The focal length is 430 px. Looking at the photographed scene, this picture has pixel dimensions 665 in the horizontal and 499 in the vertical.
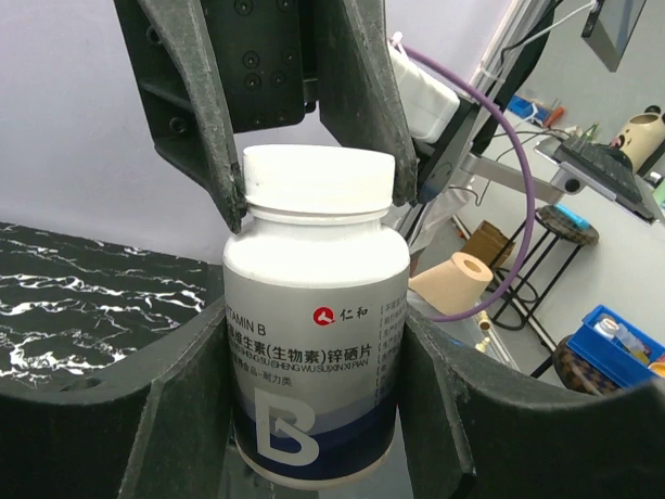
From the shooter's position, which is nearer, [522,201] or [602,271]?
[602,271]

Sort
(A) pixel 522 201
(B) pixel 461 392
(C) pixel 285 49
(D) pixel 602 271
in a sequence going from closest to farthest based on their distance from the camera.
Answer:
(B) pixel 461 392 → (C) pixel 285 49 → (D) pixel 602 271 → (A) pixel 522 201

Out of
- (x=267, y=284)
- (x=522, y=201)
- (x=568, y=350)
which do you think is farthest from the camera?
(x=522, y=201)

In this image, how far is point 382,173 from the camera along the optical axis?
9.9 centimetres

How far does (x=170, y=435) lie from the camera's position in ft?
0.257

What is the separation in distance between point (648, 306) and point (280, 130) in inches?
85.58

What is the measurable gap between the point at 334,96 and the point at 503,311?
283.4 cm

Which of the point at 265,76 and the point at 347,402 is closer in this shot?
the point at 347,402

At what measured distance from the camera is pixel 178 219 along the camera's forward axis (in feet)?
2.406

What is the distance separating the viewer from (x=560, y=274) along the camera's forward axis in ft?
8.392

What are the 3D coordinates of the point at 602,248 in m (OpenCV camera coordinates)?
(1.476, -0.003, 2.341)

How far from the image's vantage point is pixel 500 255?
2738mm

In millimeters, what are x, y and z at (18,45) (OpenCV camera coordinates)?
(-417, -272, 549)

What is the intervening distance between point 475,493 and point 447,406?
0.016 meters

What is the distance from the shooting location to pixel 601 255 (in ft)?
7.676

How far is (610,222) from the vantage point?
2.330 m

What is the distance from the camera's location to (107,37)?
0.561m

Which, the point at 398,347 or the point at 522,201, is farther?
the point at 522,201

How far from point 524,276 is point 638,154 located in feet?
3.050

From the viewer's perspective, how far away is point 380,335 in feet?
0.344

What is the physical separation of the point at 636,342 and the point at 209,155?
4.619 ft

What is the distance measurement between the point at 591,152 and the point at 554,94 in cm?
309.1

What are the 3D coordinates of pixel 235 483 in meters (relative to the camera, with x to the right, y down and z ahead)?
(-0.108, 0.261, 0.466)
